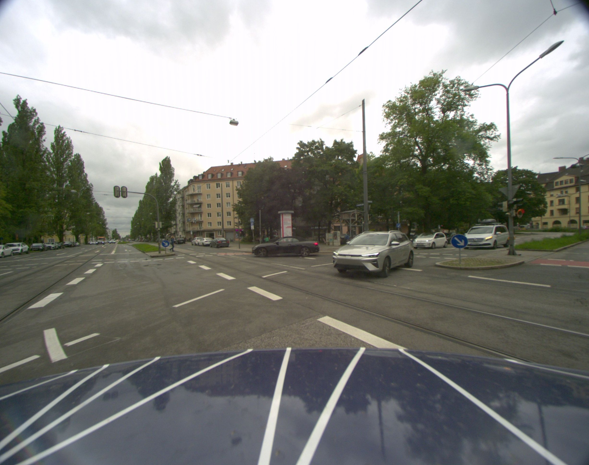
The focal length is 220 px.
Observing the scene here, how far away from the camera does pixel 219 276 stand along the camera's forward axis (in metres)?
8.68

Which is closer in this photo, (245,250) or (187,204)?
(245,250)

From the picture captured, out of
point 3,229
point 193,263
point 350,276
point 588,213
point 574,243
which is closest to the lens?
point 350,276

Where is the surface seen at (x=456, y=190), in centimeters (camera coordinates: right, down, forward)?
(2159, -553, 2998)

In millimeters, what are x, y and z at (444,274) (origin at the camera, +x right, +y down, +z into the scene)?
(6173, 1748, 9145)

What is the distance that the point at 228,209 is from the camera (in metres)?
63.0

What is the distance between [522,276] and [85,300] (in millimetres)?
13383

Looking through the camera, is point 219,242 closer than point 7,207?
Yes

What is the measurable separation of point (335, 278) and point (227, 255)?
459 inches

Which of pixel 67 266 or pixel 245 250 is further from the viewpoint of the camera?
pixel 245 250

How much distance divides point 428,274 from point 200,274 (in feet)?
29.4

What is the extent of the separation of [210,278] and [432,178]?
3377 centimetres

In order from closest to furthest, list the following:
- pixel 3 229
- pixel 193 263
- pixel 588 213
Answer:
pixel 193 263 → pixel 3 229 → pixel 588 213

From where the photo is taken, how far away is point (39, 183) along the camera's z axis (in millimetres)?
31073

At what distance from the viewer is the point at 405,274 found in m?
7.98

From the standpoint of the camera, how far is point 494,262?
9761 mm

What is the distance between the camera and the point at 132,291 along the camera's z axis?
6682 mm

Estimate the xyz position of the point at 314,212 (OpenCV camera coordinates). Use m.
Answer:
(2.73, -2.84, 31.35)

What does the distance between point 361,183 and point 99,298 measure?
33.2m

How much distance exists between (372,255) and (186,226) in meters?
76.9

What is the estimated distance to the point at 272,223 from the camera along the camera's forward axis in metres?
32.8

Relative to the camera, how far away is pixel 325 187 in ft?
104

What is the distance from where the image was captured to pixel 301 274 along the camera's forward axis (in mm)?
8430
